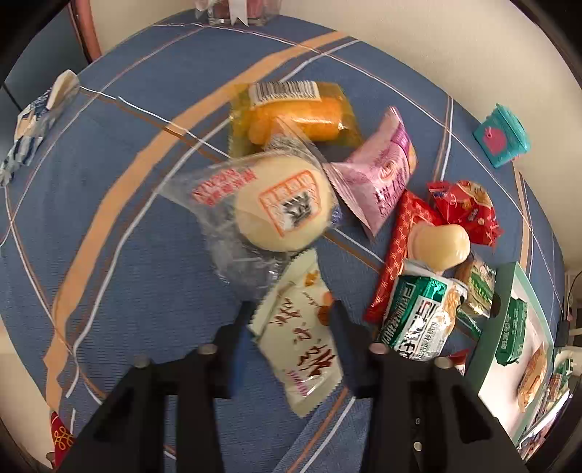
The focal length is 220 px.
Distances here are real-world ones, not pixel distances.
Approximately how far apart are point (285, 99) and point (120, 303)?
0.592ft

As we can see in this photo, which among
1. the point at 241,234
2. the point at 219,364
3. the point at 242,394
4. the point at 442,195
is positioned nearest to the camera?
the point at 219,364

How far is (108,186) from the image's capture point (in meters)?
0.138

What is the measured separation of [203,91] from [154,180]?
0.374 ft

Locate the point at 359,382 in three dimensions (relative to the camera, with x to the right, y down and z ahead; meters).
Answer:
(0.024, 0.045, 0.063)

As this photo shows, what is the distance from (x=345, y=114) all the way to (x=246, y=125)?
0.248ft

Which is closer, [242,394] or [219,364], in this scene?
[219,364]

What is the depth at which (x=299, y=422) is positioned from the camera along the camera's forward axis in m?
0.121

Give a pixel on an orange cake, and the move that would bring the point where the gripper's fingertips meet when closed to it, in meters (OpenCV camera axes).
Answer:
[294, 116], offset (0.003, -0.124, 0.000)

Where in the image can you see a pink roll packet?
(382, 174)

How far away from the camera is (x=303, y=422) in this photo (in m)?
0.121

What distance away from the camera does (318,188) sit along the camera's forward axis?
0.336 ft

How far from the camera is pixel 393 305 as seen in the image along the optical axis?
128mm

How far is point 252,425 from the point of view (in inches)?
4.56

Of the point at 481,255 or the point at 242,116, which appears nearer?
the point at 242,116

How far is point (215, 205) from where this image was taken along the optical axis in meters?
0.090

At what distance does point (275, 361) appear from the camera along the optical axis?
0.104 meters

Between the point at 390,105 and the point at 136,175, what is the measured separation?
274 millimetres

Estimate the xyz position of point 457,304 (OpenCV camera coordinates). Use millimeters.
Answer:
(117, 38, 121)
